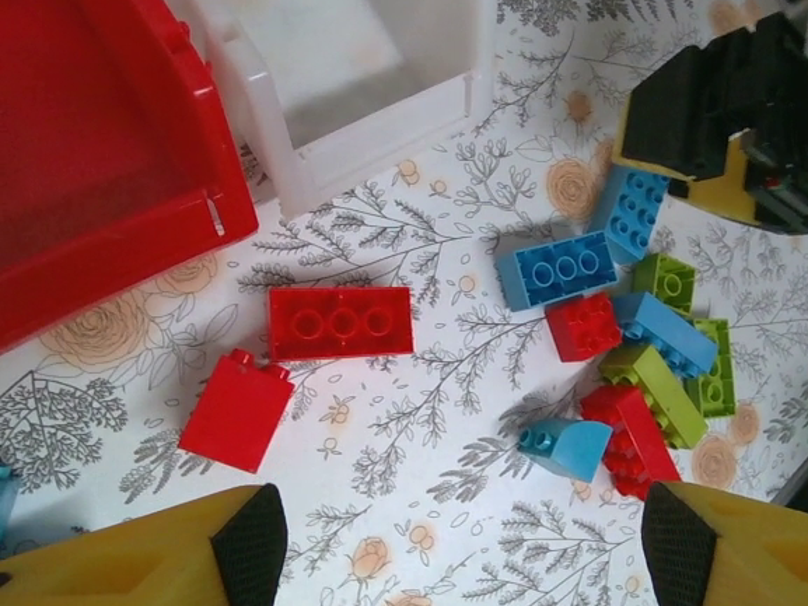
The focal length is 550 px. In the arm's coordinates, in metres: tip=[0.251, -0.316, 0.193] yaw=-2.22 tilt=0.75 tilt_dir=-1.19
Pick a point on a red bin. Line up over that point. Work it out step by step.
Red bin: at (86, 184)
Going straight down, the gripper lands at: (298, 446)
Offset right in the image ≈ -0.092 m
Offset up in the image ≈ 0.110 m
Image right, in the arm's axes = (cos(yaw), sin(yaw)) = (cos(-2.22), sin(-2.22)) = (-0.605, -0.797)
Image up, in the arm's axes = (-sin(yaw), cos(yaw)) = (0.797, -0.605)
Move = offset right × image right + offset up × image up = -0.092 × (-0.605, -0.797) + 0.110 × (0.797, -0.605) = (0.143, 0.007) m
Goal = tip + move = (0.251, -0.316) + (0.143, 0.007) = (0.394, -0.309) m
Length of the move = √(0.143² + 0.007²) = 0.143 m
Lined up already (within 0.02 m)? 0.143 ≥ 0.02, so no
